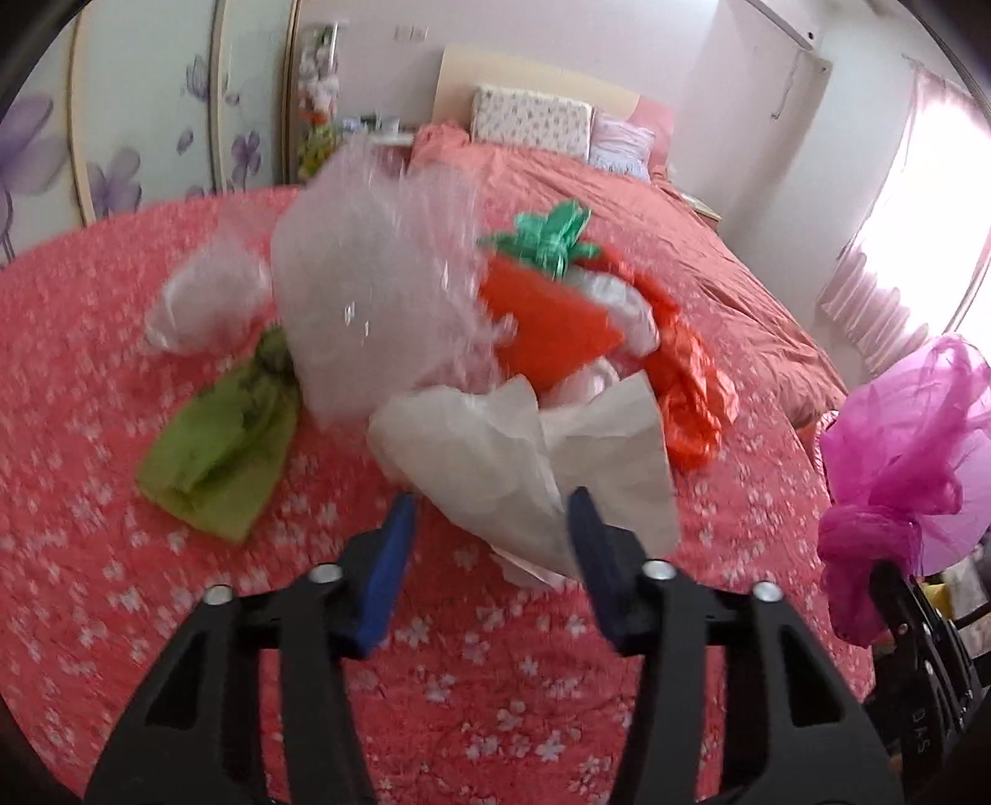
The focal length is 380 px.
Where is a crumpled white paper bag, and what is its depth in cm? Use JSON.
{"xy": [496, 459], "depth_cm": 10.3}
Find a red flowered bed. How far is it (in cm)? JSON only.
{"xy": [434, 669], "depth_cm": 11.1}
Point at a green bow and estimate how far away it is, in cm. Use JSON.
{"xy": [552, 236], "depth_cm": 19.0}
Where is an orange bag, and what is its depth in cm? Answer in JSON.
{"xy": [552, 322], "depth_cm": 14.6}
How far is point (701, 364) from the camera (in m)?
0.215
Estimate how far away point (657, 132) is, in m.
1.832
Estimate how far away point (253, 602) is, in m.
0.062
